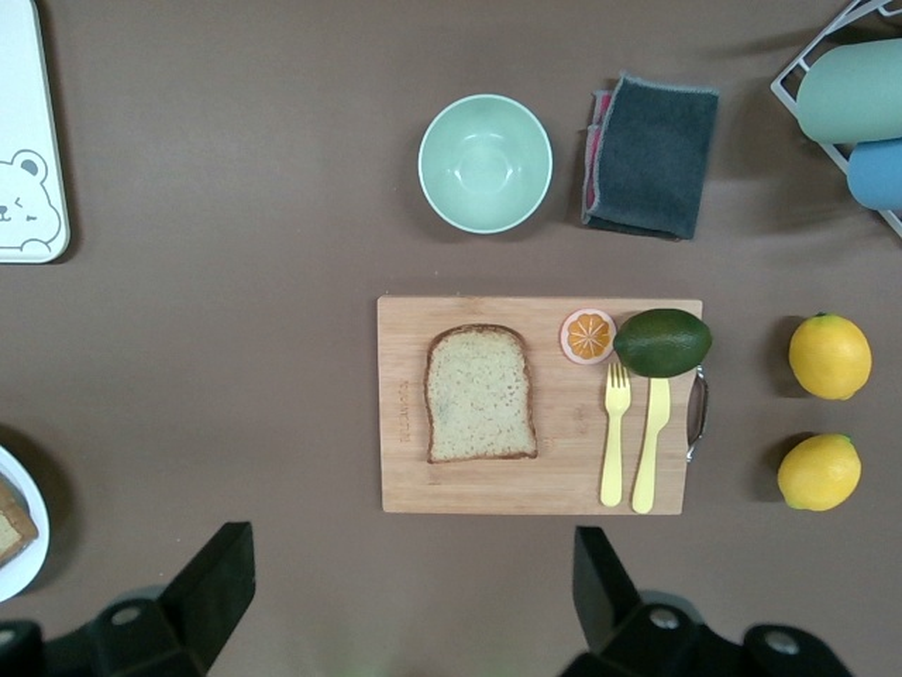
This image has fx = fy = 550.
**Question:** what is distance of the cutting board at (555, 483) to the camera
Reply in plain English.
**Answer:** Close to 59.1 centimeters.

**Question:** what is distance of the avocado to the camera
Reply in plain English.
**Answer:** Close to 49.7 centimeters.

**Question:** what is distance of the green bowl to the camera
Reply in plain English.
**Answer:** Close to 52.3 centimeters.

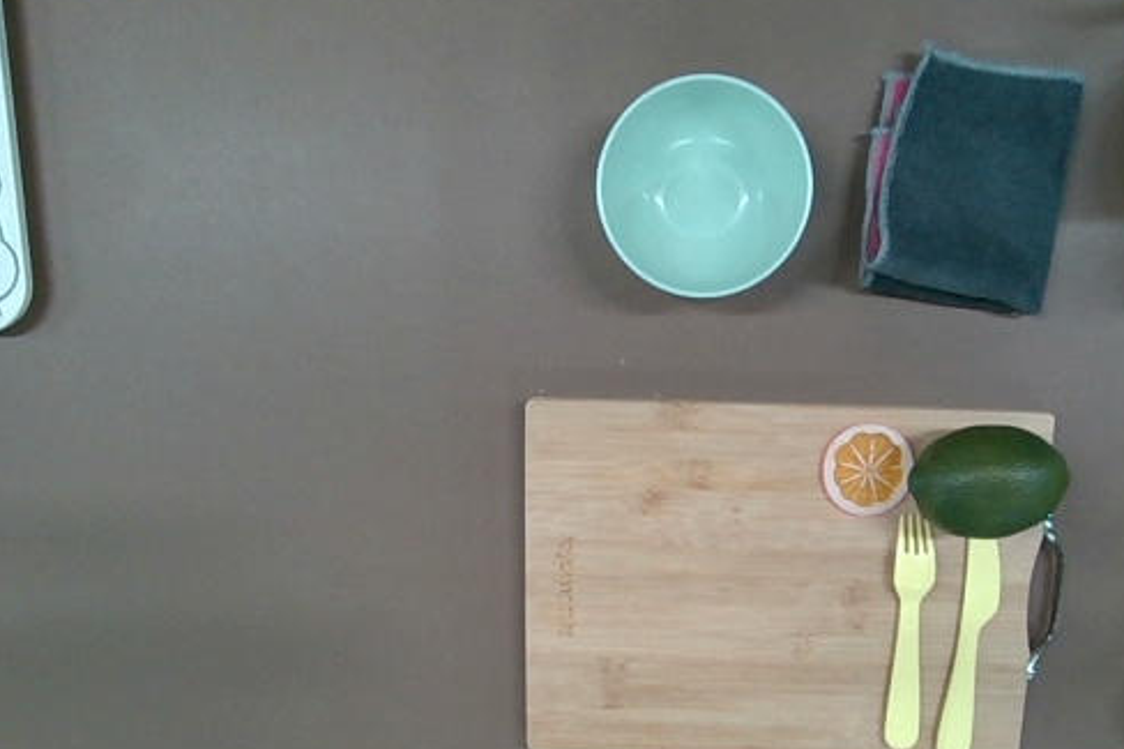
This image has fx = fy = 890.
**Question:** what is distance of the orange slice to the camera
Reply in plain English.
**Answer:** Close to 55.3 centimeters.

**Question:** what is distance of the green bowl to the camera
Reply in plain English.
**Answer:** Close to 53.0 centimeters.

**Question:** what is distance of the cutting board at (712, 611) to the camera
Reply in plain English.
**Answer:** Close to 57.8 centimeters.

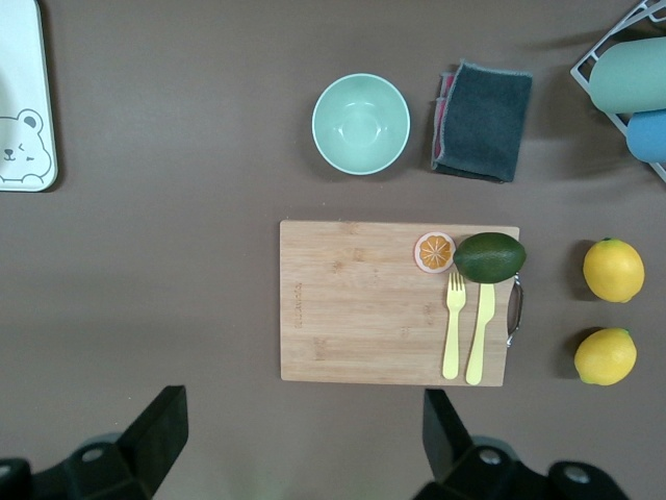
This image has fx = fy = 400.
**Question:** what is distance of the orange slice to the camera
Reply in plain English.
**Answer:** Close to 55.2 centimeters.

**Question:** what is distance of the green bowl to the camera
Reply in plain English.
**Answer:** Close to 52.9 centimeters.

**Question:** what is distance of the cutting board at (364, 317) to the camera
Reply in plain English.
**Answer:** Close to 57.8 centimeters.

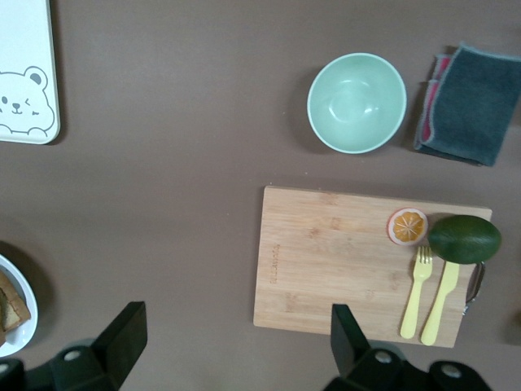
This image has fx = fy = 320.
**Question:** what is distance of the green bowl to the camera
Reply in plain English.
**Answer:** Close to 42.5 centimeters.

**Question:** what is distance of the cutting board at (328, 252) to the camera
Reply in plain English.
**Answer:** Close to 48.2 centimeters.

**Question:** what is distance of the orange slice to the camera
Reply in plain English.
**Answer:** Close to 45.7 centimeters.

